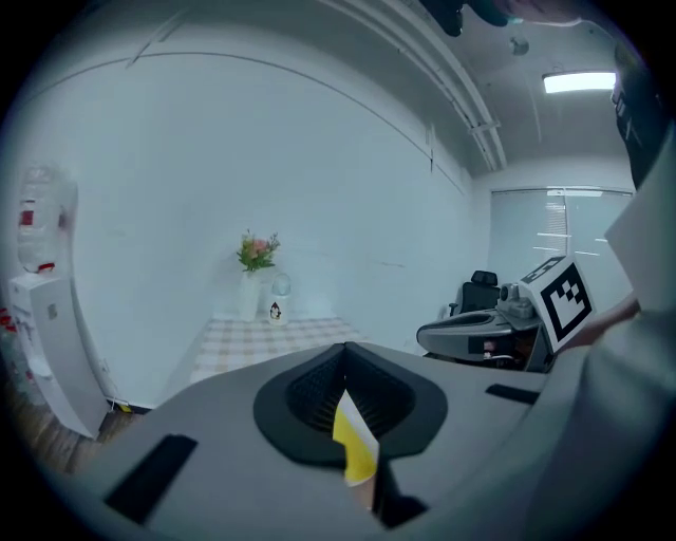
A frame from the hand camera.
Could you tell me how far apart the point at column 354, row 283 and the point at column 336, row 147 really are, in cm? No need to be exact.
I get 78 cm.

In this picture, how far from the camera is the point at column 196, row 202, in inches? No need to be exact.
That's 20 in.

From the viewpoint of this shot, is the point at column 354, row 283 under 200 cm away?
yes

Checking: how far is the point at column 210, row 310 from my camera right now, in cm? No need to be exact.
Roughly 57 cm.

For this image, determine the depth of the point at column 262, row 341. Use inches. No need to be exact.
19 in from the camera.

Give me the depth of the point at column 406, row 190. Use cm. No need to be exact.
The point at column 406, row 190 sits about 102 cm away.

